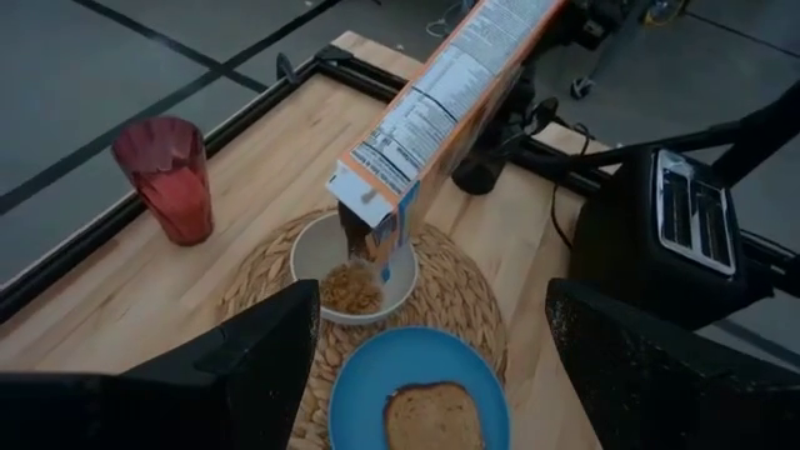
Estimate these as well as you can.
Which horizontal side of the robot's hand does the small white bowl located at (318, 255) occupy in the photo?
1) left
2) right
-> 1
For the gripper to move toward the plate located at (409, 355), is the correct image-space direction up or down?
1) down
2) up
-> 1
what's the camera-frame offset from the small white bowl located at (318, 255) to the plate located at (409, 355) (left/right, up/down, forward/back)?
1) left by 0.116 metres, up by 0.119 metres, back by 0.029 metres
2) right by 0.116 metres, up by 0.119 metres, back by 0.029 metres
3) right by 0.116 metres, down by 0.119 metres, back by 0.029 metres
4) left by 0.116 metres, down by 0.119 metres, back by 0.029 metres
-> 3
